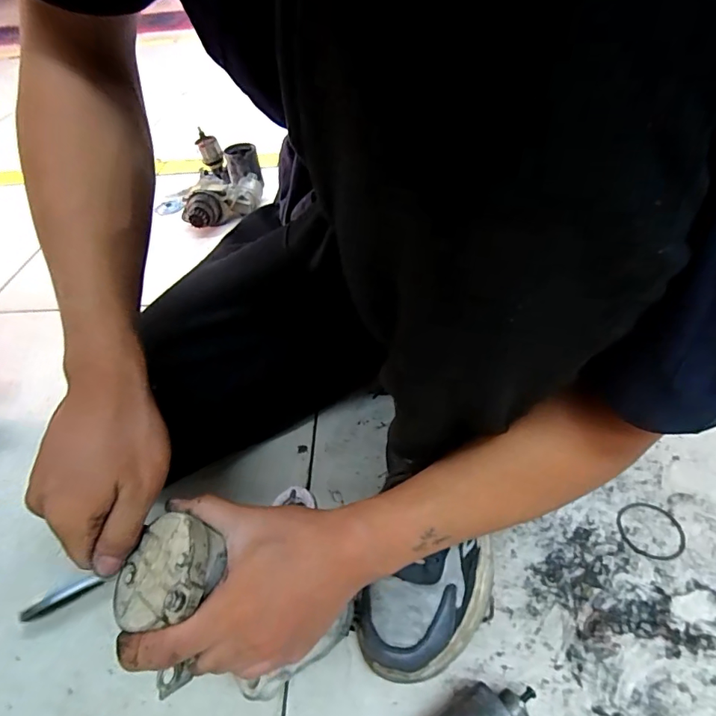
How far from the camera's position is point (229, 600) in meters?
0.25

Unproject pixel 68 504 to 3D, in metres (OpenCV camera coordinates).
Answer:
(-0.163, 0.083, 0.257)

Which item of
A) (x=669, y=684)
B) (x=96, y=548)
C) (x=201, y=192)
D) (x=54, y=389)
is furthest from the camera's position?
(x=201, y=192)

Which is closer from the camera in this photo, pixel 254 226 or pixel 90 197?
pixel 90 197

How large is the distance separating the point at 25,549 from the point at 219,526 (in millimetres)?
353

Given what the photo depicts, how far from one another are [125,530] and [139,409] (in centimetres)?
7.2

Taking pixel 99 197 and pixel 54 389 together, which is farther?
pixel 54 389

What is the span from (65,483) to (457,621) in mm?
313

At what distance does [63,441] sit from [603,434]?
13.17 inches

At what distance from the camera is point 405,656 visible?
363 mm

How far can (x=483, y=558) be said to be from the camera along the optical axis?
42.2 centimetres

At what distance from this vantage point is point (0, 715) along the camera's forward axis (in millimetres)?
376

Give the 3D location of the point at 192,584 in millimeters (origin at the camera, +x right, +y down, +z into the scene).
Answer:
(-90, 124, 249)

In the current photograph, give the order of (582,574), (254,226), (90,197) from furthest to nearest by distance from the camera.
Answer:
(254,226) > (582,574) > (90,197)

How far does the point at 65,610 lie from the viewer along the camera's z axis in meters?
0.43

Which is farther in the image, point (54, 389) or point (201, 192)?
point (201, 192)

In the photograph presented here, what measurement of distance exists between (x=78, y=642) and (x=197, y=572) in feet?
0.88

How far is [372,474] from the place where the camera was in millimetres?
522

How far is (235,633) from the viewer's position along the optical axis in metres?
0.25

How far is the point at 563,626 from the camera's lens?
398mm

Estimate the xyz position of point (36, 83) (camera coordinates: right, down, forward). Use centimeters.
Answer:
(-21.4, -18.3, 30.3)

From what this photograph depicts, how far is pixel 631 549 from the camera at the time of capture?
1.439ft

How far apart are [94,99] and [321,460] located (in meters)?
0.40
